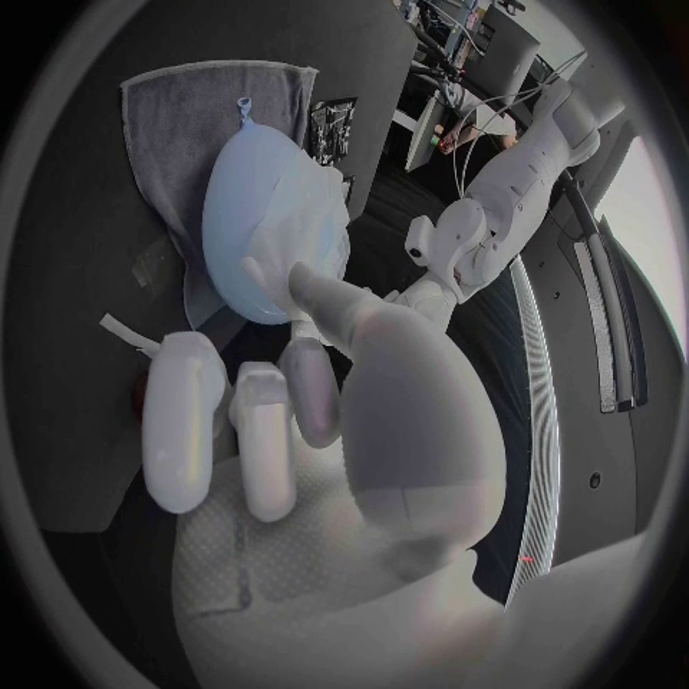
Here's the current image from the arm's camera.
Which is the closer of the two, pixel (195, 247) or pixel (392, 183)? pixel (195, 247)
How far is pixel (439, 191) from pixel (195, 247)? Roughly is fine. Spell it out. two hundred eighty-one centimetres
Please report the distance between the lens and pixel (395, 172). Roughly is fine. Spell it out. one hundred ninety-eight centimetres
Depth reading at pixel (439, 191)? Roughly is fine. Spell it out. two hundred two centimetres
Let me know the depth of pixel (184, 313). Roughly is fine. Spell it out. twenty-four centimetres
